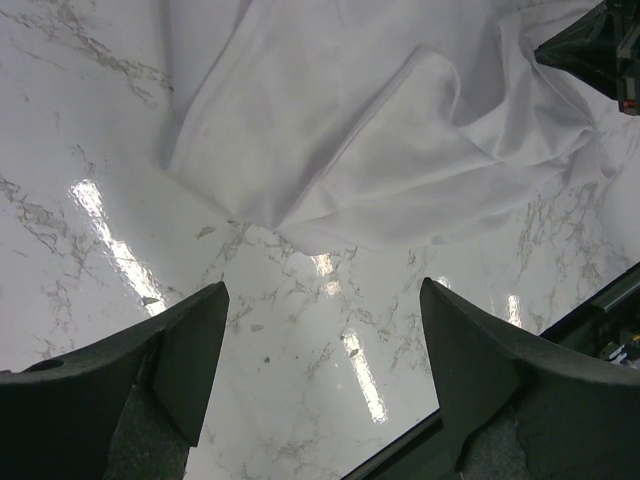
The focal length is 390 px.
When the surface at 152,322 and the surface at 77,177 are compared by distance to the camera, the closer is the surface at 152,322.
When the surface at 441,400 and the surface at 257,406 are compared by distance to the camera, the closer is the surface at 441,400.
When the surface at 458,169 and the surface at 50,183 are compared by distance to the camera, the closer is the surface at 50,183.
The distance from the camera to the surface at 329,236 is 0.302 m.
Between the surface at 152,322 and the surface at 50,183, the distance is 0.186 m.
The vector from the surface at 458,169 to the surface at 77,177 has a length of 0.288 m.
